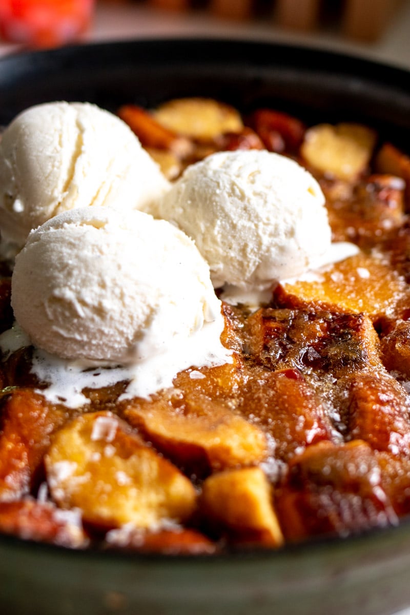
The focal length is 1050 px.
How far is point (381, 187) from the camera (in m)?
0.352
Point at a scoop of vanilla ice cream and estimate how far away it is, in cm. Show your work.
Location: (111, 286)
Endpoints: (12, 280), (214, 295)
Apparent size = √((214 − 12)² + (295 − 280)²) = 203 px
Physical size ≈ 5.2 cm
Distance from the camera = focal length × physical size ÷ apparent size = 1050 × 5.2 ÷ 203 = 26.9 cm
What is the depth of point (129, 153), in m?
0.318
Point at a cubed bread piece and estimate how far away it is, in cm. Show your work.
Location: (115, 474)
Endpoints: (52, 445), (192, 511)
Apparent size = √((192 − 52)² + (511 − 445)²) = 155 px
Physical size ≈ 3.6 cm
Distance from the camera = focal length × physical size ÷ apparent size = 1050 × 3.6 ÷ 155 = 24.4 cm
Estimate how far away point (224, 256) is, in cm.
29.7
